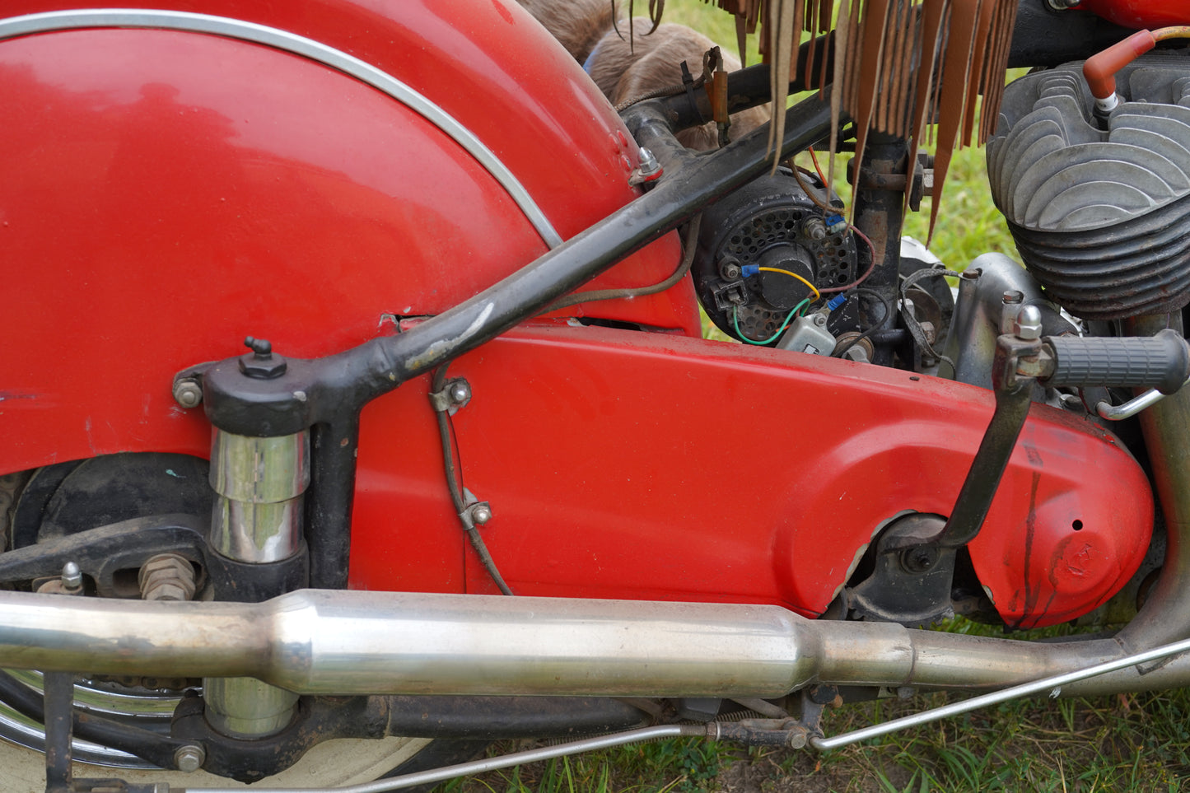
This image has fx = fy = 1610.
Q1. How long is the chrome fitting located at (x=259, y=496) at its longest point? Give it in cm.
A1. About 9 cm

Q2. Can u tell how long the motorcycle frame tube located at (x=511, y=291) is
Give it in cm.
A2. About 51 cm

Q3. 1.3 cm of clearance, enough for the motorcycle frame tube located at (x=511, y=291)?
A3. Nope

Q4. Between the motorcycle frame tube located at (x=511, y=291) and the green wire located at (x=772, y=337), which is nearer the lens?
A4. The motorcycle frame tube

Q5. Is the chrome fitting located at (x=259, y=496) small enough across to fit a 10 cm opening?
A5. Yep

